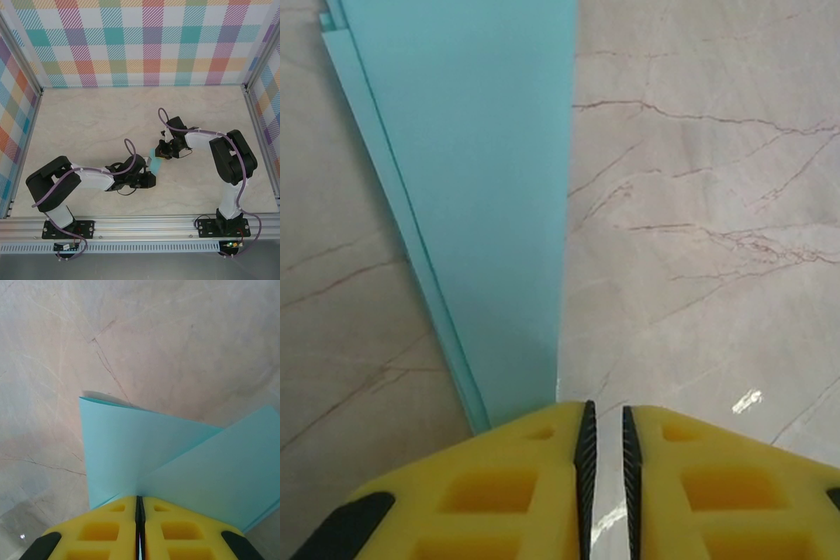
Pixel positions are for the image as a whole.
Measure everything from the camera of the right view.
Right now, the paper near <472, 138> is 5.3 centimetres from the gripper tips.
